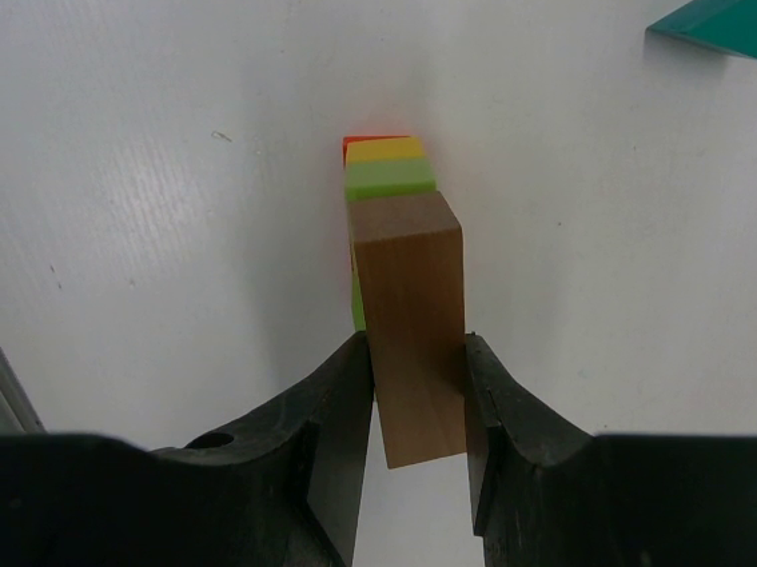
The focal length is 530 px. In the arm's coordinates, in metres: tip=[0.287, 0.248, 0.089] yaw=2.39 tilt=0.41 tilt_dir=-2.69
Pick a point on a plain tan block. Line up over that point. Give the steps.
Plain tan block: at (410, 319)
Where the gripper would land: (418, 344)
Error right in the image ≈ -0.003 m
Error up in the image ≈ 0.016 m
Image right, in the arm's axes = (cos(yaw), sin(yaw)) = (cos(2.39), sin(2.39)) = (-0.731, 0.683)
Image up, in the arm's axes = (-sin(yaw), cos(yaw)) = (-0.683, -0.731)
Move = error right × image right + error up × image up = -0.003 × (-0.731, 0.683) + 0.016 × (-0.683, -0.731) = (-0.009, -0.014) m
Target = tip + move = (0.287, 0.248) + (-0.009, -0.014) = (0.278, 0.234) m
Length of the move = √((-0.009)² + (-0.014)²) = 0.017 m
Lined up before moving (within 0.02 m)? 0.017 < 0.02, so yes
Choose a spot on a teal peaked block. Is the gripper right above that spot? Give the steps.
Teal peaked block: at (737, 14)
Where the gripper would land: (418, 344)
Error right in the image ≈ 0.108 m
Error up in the image ≈ 0.083 m
Image right, in the arm's axes = (cos(yaw), sin(yaw)) = (cos(2.39), sin(2.39)) = (-0.731, 0.683)
Image up, in the arm's axes = (-sin(yaw), cos(yaw)) = (-0.683, -0.731)
Move = error right × image right + error up × image up = 0.108 × (-0.731, 0.683) + 0.083 × (-0.683, -0.731) = (-0.136, 0.013) m
Target = tip + move = (0.287, 0.248) + (-0.136, 0.013) = (0.151, 0.261) m
Length of the move = √((-0.136)² + 0.013²) = 0.137 m
Lined up (within 0.02 m)? 0.137 ≥ 0.02, so no
